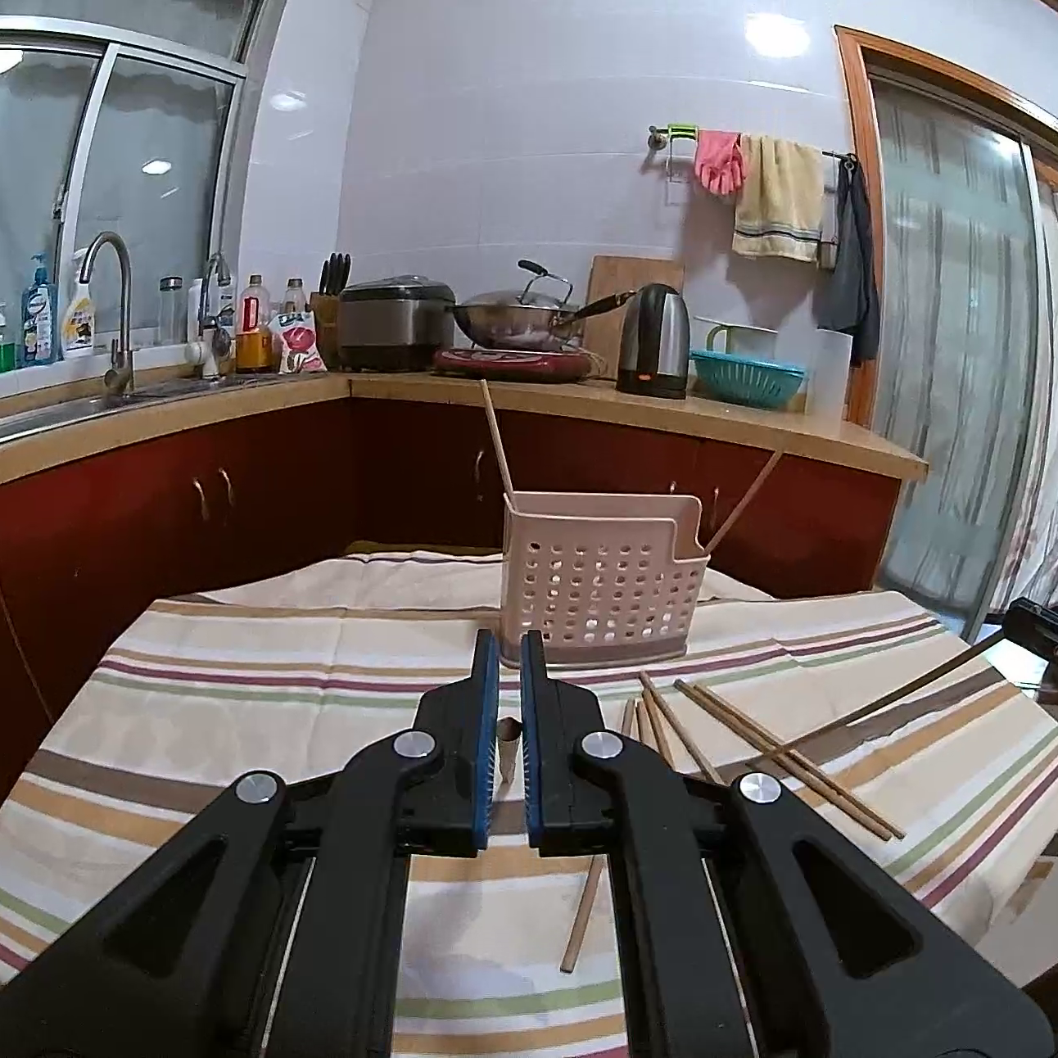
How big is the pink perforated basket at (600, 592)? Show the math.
True size ≈ 15.5 cm
Edge pixels: (602, 663), (605, 493)
Size in the image = √((605 - 602)² + (663 - 493)²) = 170 px
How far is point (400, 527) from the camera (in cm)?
107.4
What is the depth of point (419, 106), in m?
1.268
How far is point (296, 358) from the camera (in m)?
1.125
